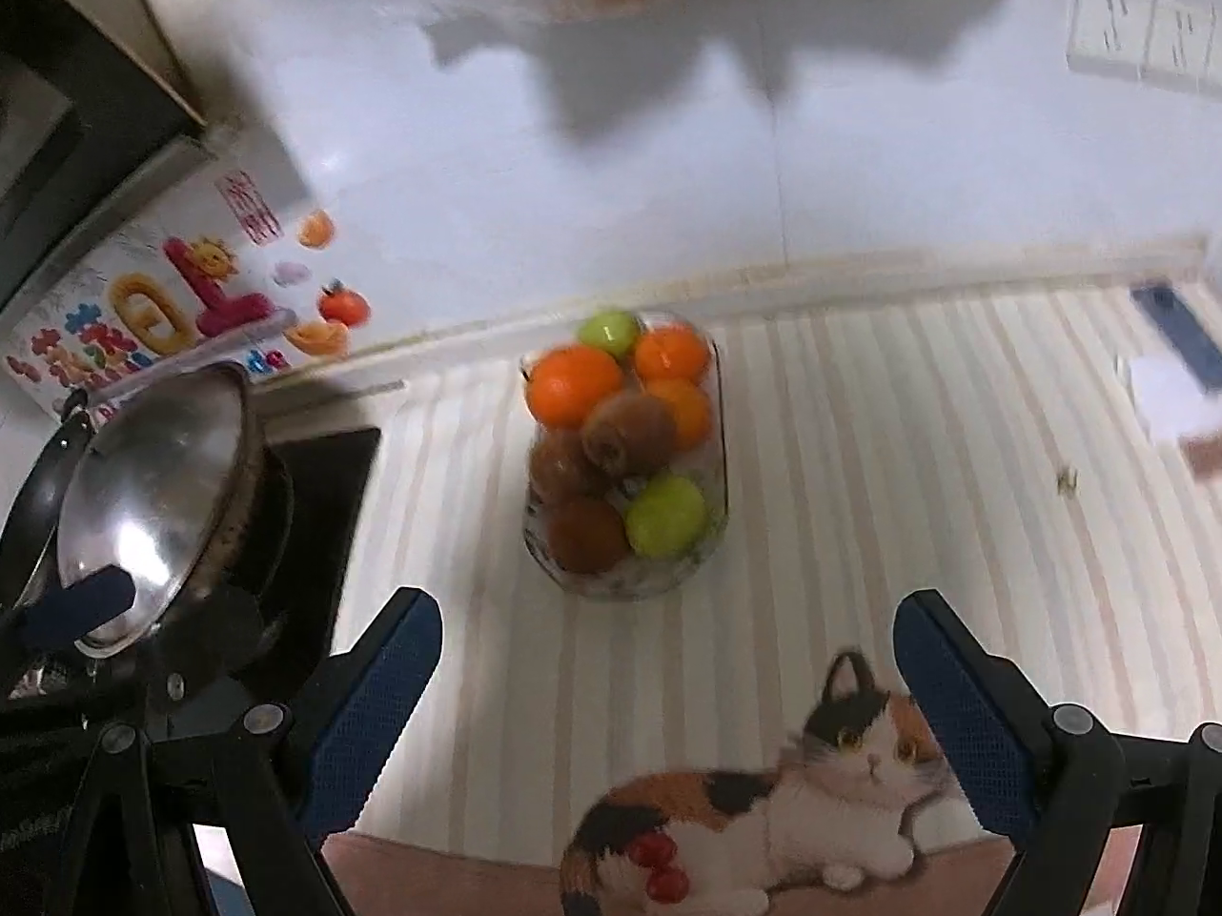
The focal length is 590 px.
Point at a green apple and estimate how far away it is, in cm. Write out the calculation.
Position in the image: (665, 515)
Edge pixels: (634, 550), (697, 487)
Span in the image = √((697 − 634)² + (550 − 487)²) = 89 px
Physical span ≈ 6.2 cm
Distance from the camera = focal length × physical span / span in the image = 590 × 6.2 / 89 = 41.1 cm
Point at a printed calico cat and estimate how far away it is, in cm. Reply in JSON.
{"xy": [765, 823], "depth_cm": 31.1}
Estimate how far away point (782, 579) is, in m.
0.411
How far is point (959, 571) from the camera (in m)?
0.382
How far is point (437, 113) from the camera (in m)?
0.384
